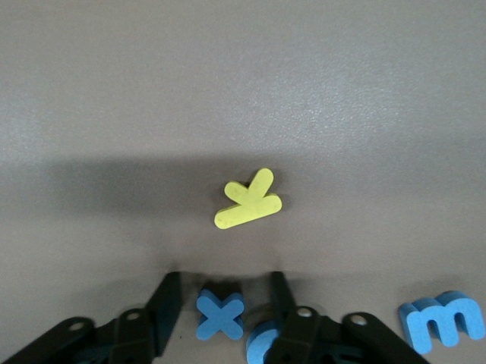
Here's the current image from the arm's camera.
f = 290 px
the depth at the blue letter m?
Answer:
14.6 centimetres
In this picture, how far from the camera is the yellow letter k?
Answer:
14.0 centimetres
